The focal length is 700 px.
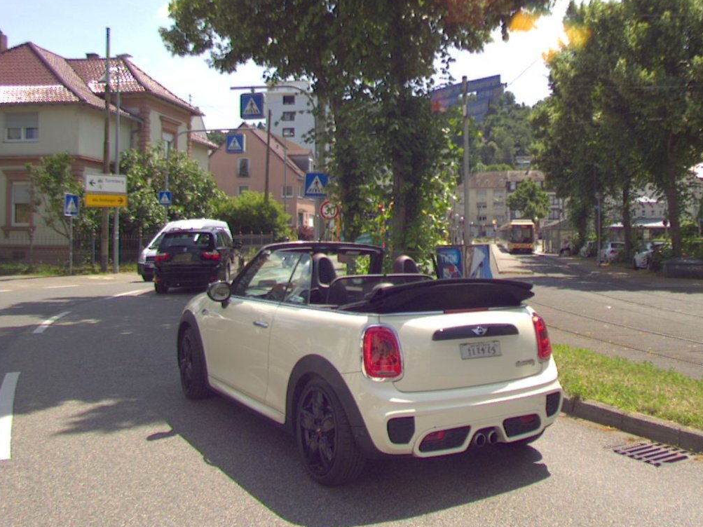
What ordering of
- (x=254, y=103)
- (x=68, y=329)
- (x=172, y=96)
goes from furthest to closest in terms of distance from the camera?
(x=172, y=96)
(x=254, y=103)
(x=68, y=329)

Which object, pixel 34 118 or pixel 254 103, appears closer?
pixel 254 103

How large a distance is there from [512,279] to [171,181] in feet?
105

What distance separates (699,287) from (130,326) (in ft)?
56.4

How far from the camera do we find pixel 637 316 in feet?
45.1

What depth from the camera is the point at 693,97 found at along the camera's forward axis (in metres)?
23.9

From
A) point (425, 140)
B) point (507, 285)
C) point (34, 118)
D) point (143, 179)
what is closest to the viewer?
point (507, 285)

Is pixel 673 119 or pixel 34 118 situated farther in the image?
pixel 34 118

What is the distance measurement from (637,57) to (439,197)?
1857cm

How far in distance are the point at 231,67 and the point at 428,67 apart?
584 cm

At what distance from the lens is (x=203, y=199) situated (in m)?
35.4

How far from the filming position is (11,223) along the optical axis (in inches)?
1303

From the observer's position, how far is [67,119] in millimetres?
32139

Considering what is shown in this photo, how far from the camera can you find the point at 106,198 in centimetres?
2816

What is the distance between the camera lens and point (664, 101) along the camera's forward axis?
24325 mm

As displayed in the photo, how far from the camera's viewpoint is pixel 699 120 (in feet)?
78.0

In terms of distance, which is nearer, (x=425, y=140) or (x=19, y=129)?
(x=425, y=140)

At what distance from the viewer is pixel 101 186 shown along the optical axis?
28.0 metres

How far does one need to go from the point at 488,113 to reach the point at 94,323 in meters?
6.90

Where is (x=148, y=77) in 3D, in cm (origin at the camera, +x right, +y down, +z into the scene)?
(-1159, -1042, 4037)

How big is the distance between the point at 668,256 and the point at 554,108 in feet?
45.0

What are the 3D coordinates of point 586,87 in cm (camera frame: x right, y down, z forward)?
(962, -696, 2757)

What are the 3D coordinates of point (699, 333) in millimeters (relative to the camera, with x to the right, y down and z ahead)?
(5686, 1112, 11181)
